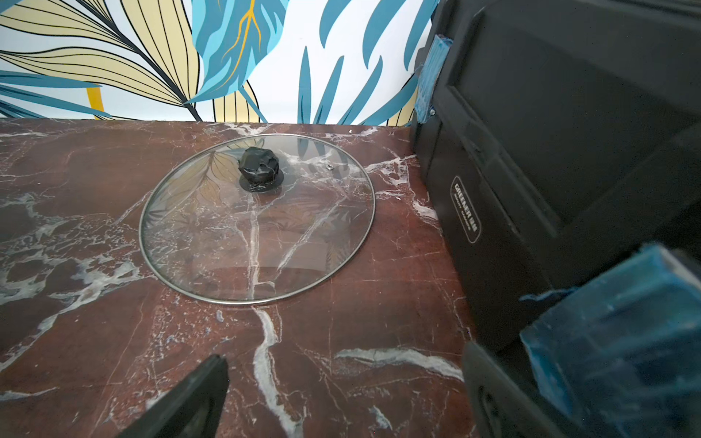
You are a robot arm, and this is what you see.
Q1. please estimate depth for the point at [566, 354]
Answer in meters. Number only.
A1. 0.102

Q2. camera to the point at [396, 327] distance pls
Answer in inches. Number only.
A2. 7.7

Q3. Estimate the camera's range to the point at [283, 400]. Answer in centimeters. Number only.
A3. 16.0

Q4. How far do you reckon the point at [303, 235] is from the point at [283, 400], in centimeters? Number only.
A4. 12.8

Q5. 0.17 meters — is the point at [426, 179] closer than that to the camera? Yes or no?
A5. No

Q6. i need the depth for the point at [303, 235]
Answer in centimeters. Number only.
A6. 24.8

